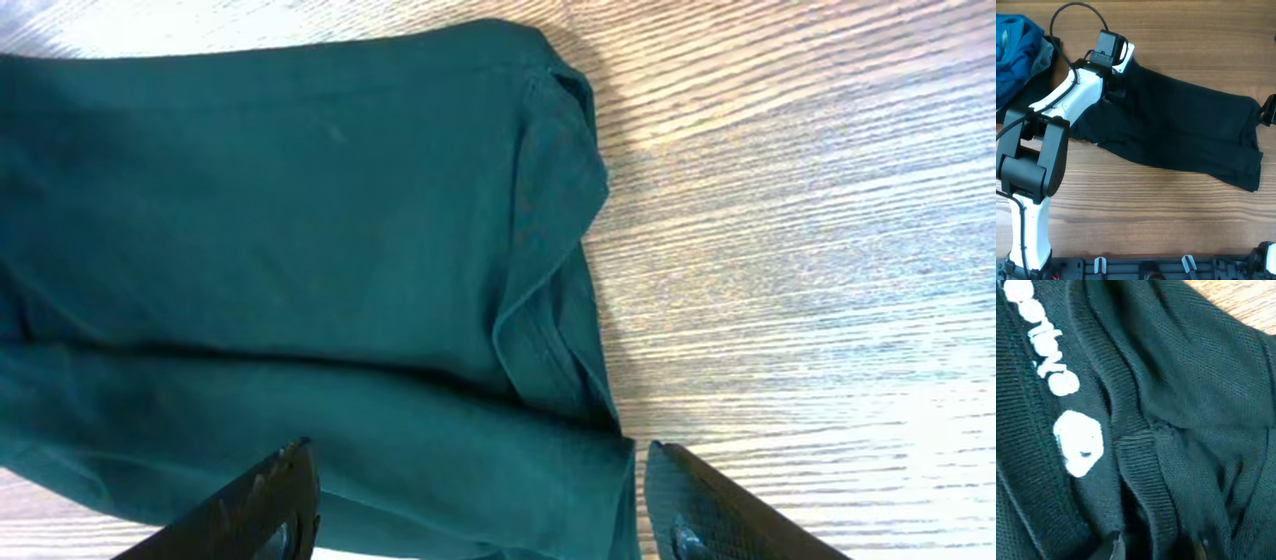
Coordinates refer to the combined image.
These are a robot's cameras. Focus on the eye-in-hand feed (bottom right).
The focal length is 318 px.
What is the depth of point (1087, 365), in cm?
9.9
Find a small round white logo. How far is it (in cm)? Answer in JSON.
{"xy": [1079, 444], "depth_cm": 9.8}
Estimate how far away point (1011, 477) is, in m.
0.09
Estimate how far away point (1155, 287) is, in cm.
10.5
